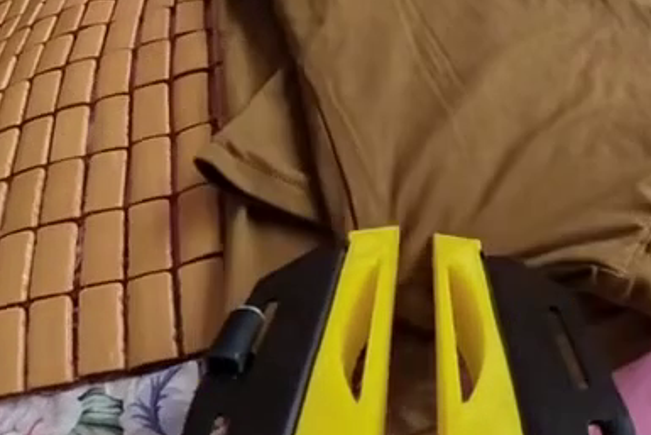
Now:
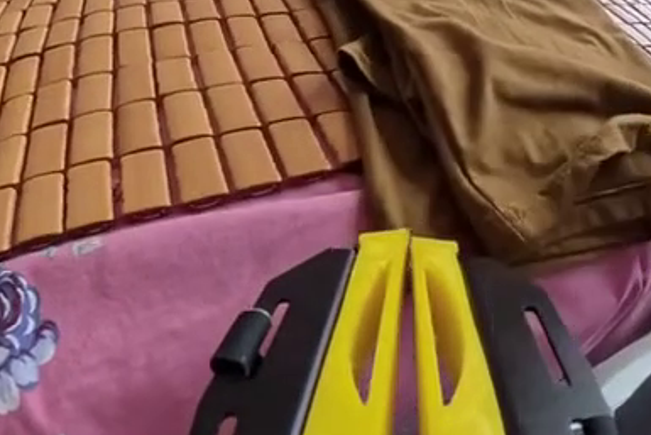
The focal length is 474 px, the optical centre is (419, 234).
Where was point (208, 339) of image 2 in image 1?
hidden
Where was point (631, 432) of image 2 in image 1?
out of view
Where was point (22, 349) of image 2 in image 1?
out of view
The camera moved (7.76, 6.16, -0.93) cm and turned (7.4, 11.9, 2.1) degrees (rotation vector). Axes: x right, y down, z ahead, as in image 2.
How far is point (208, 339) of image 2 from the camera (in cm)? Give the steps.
In image 1: hidden, so can't triangulate
Estimated depth ≈ 18.2 cm
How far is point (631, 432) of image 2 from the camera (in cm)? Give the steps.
In image 1: out of view, so can't triangulate
Estimated depth ≈ 58.4 cm
